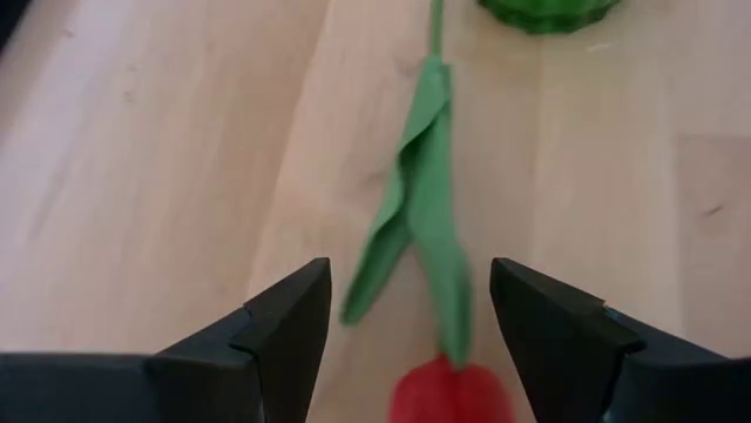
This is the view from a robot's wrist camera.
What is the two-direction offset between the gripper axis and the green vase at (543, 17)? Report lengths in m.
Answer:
right 0.052 meters, up 0.077 meters
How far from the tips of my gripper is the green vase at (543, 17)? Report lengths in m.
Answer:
0.113 meters
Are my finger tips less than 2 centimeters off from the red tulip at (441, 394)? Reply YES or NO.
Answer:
NO
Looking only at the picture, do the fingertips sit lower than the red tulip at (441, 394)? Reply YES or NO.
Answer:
NO
